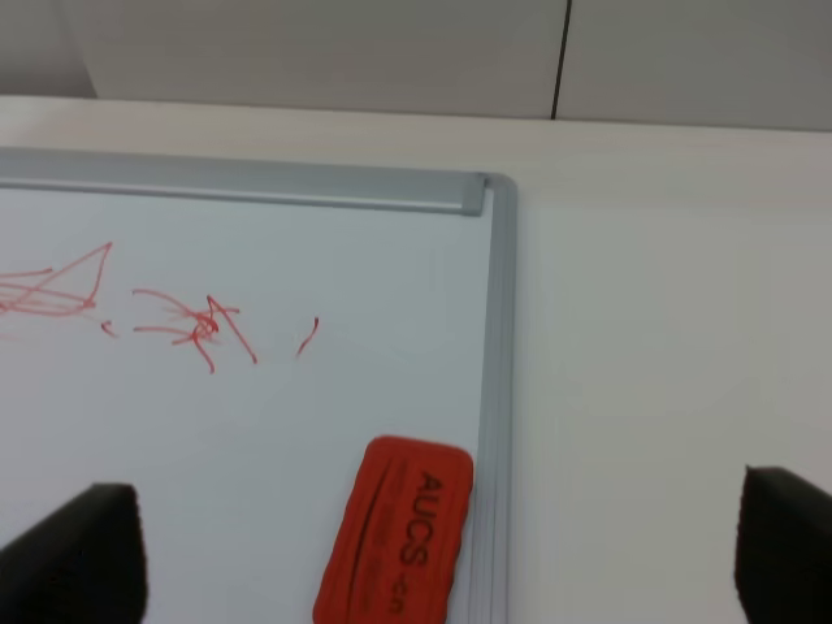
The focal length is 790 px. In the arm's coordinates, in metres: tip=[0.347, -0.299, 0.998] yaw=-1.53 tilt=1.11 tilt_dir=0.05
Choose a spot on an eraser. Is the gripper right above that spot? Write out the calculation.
Eraser: at (397, 533)
Going straight down, the gripper lands: below the image
Offset right in the image ≈ -0.009 m
Offset up in the image ≈ 0.113 m
Image right, in the arm's axes = (cos(yaw), sin(yaw)) = (cos(-1.53), sin(-1.53)) = (0.041, -0.999)
Image up, in the arm's axes = (-sin(yaw), cos(yaw)) = (0.999, 0.041)
Move = offset right × image right + offset up × image up = -0.009 × (0.041, -0.999) + 0.113 × (0.999, 0.041) = (0.113, 0.014) m
New position = tip + move = (0.347, -0.299) + (0.113, 0.014) = (0.460, -0.285) m
Length of the move = √(0.113² + 0.014²) = 0.114 m
Lined up (within 0.02 m)? 0.114 ≥ 0.02, so no
